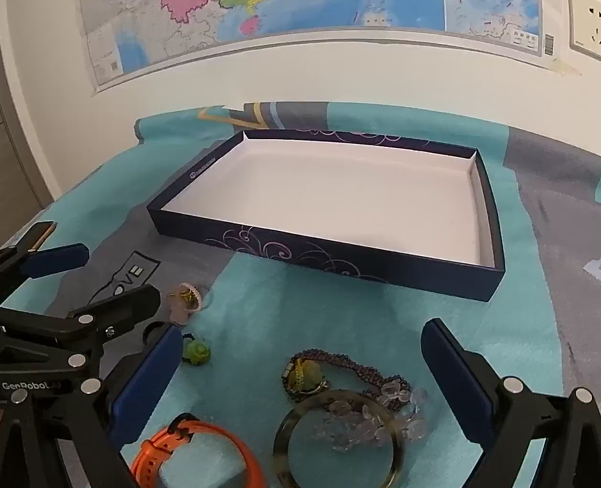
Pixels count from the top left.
Q1. Where along the depth axis is the spot at (426, 91), counting from the camera?
A1. about 12.8 inches

Q2. Where along the depth axis is the spot at (325, 32), counting from the camera?
A2. about 12.8 inches

Q3. Where along the depth axis is the spot at (277, 343), counting from the camera?
A3. about 6.7 inches

Q4. Where along the depth axis is the spot at (331, 78), counting from the camera?
A4. about 14.5 inches

Q5. Where along the depth axis is the spot at (327, 58), counting from the camera?
A5. about 13.8 inches

Q6. Where along the depth axis is the spot at (354, 65), counting from the camera?
A6. about 13.6 inches

Q7. Please estimate how far the spot at (277, 343) lies from the spot at (426, 91).
A7. about 14.0 inches

